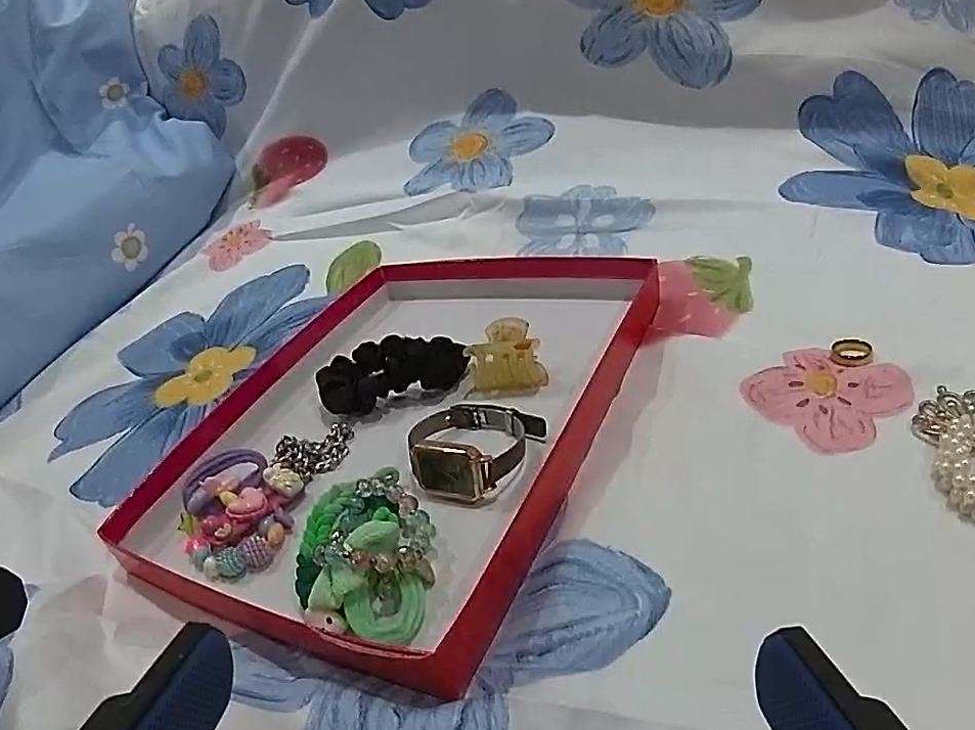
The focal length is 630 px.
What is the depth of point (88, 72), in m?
0.62
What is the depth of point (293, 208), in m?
0.61
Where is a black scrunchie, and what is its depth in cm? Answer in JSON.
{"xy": [387, 366], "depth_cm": 34.2}
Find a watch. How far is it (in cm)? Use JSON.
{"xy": [461, 471], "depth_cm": 26.2}
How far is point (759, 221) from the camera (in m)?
0.39
